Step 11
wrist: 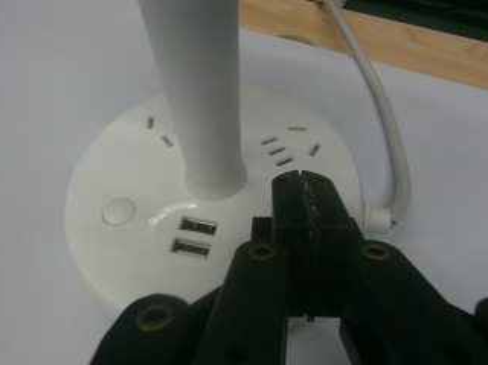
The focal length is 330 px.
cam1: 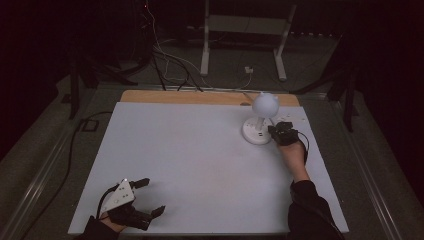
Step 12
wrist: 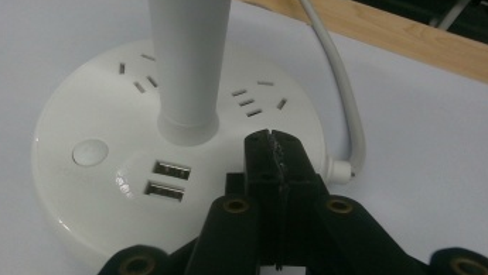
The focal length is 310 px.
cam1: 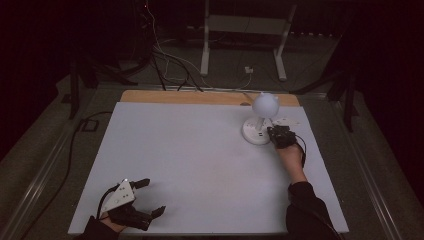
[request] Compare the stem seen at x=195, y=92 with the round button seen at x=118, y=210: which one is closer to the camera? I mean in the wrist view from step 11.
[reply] the stem
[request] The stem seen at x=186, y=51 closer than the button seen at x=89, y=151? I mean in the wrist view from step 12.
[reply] yes
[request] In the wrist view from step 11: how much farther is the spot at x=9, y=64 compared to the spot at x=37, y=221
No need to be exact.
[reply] 0.07 m
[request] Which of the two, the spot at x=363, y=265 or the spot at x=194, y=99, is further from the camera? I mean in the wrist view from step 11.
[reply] the spot at x=194, y=99
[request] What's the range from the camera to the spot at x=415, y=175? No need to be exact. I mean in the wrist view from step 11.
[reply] 0.17 m
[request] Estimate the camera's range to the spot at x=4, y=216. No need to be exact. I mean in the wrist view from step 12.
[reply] 0.12 m
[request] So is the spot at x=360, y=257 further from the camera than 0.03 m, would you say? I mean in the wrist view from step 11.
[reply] yes
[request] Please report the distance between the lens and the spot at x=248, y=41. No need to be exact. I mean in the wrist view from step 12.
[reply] 0.21 m
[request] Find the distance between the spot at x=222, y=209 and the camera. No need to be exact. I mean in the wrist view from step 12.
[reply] 0.07 m
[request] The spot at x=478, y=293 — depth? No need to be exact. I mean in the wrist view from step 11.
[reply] 0.14 m
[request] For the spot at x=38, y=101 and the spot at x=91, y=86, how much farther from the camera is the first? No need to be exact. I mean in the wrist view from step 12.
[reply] 0.03 m
